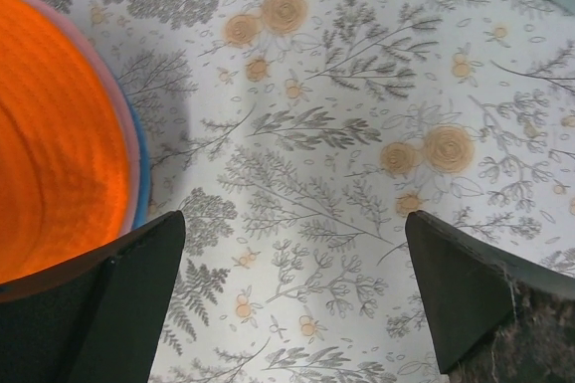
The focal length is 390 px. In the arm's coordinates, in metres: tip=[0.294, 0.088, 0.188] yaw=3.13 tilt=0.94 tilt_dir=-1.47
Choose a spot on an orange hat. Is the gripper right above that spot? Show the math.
Orange hat: at (51, 154)
Spot straight below the gripper: (329, 205)
Gap right in the image ≈ -0.137 m
Gap up in the image ≈ 0.030 m
Image right, in the arm's axes = (cos(yaw), sin(yaw)) = (cos(3.13), sin(3.13)) = (-1.000, 0.012)
Image up, in the arm's axes = (-sin(yaw), cos(yaw)) = (-0.012, -1.000)
Move = gap right × image right + gap up × image up = -0.137 × (-1.000, 0.012) + 0.030 × (-0.012, -1.000) = (0.137, -0.032) m
New position = tip + move = (0.294, 0.088) + (0.137, -0.032) = (0.431, 0.056) m
Length of the move = √(0.137² + (-0.032)²) = 0.141 m
Lined up (within 0.02 m)? 0.141 ≥ 0.02, so no
